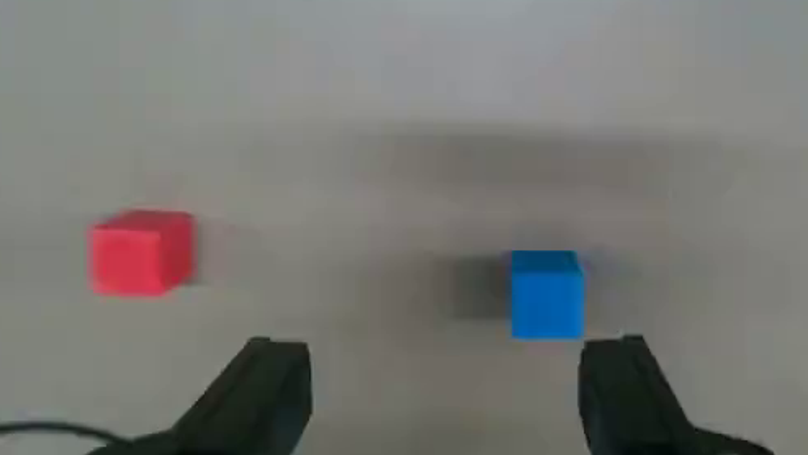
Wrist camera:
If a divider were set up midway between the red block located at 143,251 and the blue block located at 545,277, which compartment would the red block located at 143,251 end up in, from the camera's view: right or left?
left

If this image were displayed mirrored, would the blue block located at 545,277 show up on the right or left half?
left

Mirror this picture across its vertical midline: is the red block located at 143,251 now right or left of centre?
right

